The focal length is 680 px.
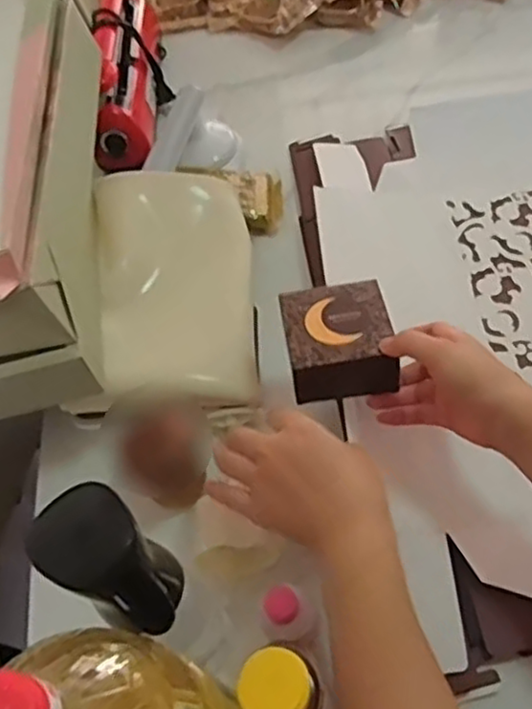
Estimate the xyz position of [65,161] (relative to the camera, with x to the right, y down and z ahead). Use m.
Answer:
(-0.174, -0.172, 0.624)

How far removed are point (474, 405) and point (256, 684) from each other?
0.733 feet

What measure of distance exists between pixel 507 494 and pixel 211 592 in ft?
0.814

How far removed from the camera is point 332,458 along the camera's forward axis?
45.7 cm

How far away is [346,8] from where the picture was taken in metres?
0.953

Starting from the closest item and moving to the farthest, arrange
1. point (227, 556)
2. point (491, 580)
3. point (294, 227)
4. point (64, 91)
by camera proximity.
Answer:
1. point (491, 580)
2. point (227, 556)
3. point (64, 91)
4. point (294, 227)

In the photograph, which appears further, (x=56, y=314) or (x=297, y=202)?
(x=297, y=202)

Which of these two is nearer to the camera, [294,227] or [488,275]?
[488,275]

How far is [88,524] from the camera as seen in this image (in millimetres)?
411

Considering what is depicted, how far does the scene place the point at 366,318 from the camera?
0.540m

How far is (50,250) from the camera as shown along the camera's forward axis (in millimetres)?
536

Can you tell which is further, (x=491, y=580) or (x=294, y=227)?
(x=294, y=227)

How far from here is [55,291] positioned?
0.533 metres

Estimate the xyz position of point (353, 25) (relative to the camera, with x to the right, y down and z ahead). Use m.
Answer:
(0.128, -0.475, 0.962)

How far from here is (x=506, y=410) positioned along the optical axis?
1.461ft

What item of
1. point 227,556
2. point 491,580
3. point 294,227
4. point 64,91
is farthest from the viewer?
point 294,227

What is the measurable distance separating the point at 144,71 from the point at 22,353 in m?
0.500

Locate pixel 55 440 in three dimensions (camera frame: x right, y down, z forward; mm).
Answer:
(-190, 78, 655)

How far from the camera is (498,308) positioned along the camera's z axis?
64.7 cm

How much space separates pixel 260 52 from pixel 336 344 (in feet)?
2.008

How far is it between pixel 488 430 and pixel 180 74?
745 mm

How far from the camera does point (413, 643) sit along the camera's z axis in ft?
1.276

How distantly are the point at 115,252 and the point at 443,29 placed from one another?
2.038 ft
